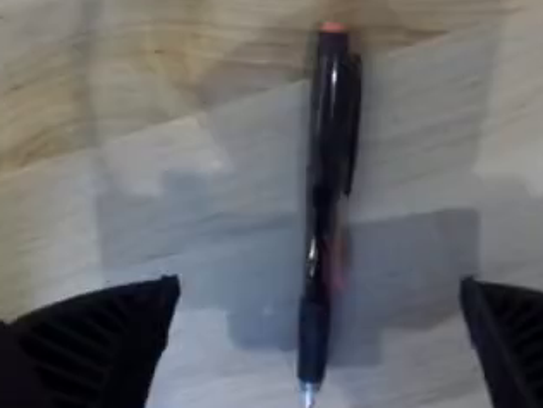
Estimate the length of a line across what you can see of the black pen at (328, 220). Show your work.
Actual size ≈ 13.2 cm
Endpoints: (319, 388), (340, 26)
Size in pixels = √((340 − 319)² + (388 − 26)²) = 363 px
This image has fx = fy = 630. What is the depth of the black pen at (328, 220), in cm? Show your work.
Depth = focal length × actual size / size in pixels = 630 × 13.2 / 363 = 22.9 cm
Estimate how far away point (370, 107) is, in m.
0.213
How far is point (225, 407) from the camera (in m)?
0.254
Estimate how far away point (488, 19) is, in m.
0.204
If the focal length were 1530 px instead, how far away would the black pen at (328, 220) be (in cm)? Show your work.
Depth = focal length × actual size / size in pixels = 1530 × 13.2 / 363 = 55.6 cm
